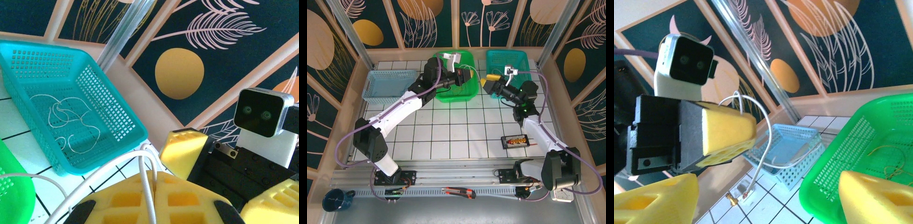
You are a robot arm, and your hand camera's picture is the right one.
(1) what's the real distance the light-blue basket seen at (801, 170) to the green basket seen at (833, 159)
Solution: My estimate is 149mm.
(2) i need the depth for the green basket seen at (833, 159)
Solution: It's about 447mm away.
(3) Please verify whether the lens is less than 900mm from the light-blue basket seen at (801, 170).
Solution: yes
